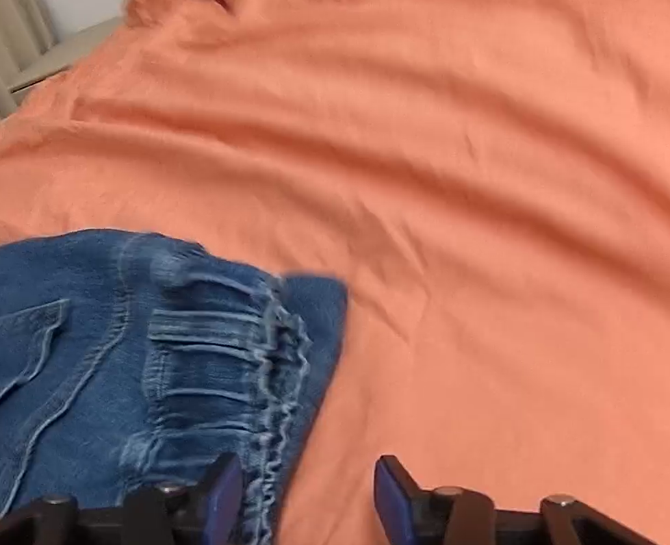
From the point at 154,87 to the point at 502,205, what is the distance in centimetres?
41.5

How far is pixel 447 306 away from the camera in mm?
246

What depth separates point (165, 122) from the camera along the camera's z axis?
432 millimetres

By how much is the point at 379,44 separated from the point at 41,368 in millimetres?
403

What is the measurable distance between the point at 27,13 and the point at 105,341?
168.1 cm

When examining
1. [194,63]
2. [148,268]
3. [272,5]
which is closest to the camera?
[148,268]

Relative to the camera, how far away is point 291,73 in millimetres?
462

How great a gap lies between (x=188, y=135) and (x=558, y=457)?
354 millimetres

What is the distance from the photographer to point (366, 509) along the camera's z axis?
0.607 ft

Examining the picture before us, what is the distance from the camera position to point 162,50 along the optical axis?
0.615 meters

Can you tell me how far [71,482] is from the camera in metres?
0.172

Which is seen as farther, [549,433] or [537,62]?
[537,62]

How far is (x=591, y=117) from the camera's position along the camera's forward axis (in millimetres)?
309

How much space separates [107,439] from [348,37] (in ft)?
1.478

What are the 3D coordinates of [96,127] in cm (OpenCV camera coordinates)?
(-21.8, -14.1, 42.8)

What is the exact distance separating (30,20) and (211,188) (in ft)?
5.127

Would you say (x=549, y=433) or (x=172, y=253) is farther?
(x=172, y=253)

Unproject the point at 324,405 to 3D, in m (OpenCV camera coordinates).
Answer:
(-0.005, 0.059, 0.223)

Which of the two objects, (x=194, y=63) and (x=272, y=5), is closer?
(x=194, y=63)

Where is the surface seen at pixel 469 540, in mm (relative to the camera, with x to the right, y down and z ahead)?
(22, 42, 73)

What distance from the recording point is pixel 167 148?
0.379 m

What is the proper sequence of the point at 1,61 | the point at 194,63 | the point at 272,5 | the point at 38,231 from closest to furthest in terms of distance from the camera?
the point at 38,231, the point at 194,63, the point at 272,5, the point at 1,61

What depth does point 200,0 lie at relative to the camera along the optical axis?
0.755 metres
